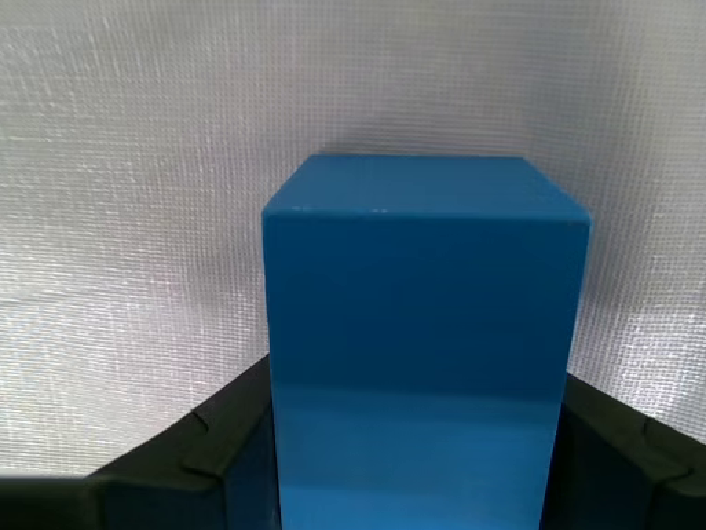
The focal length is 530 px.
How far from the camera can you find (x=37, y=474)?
128mm

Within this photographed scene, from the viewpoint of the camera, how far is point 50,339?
0.380 feet

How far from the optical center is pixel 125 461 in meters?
0.060

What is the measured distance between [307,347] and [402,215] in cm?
2.2

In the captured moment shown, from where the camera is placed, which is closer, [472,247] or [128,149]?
[472,247]

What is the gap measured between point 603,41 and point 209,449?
0.086 meters

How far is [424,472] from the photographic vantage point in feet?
0.259

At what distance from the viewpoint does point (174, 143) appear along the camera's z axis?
9.9 centimetres

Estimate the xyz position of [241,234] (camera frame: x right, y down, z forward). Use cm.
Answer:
(-2.2, -0.6, 10.4)

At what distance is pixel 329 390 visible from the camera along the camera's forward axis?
75 mm

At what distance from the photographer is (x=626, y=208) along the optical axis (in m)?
0.095

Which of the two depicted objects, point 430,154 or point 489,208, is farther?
point 430,154

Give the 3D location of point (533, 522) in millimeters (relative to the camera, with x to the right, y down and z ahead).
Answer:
(28, 40, 81)

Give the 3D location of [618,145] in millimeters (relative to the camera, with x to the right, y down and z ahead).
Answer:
(46, -21, 92)

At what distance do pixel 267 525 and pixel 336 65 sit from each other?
0.074m

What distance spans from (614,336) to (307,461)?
6.4cm

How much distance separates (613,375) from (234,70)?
0.304ft

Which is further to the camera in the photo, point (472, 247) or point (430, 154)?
point (430, 154)

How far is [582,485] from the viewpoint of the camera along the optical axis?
0.234 ft

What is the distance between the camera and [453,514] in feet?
0.267

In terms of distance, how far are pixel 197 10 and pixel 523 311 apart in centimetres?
7.3
